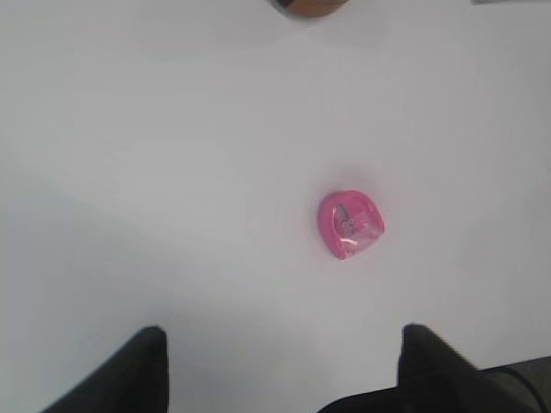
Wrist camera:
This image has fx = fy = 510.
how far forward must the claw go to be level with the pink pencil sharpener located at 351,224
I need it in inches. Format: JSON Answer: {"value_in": 7.7}
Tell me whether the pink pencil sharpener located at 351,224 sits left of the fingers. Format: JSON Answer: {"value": false}
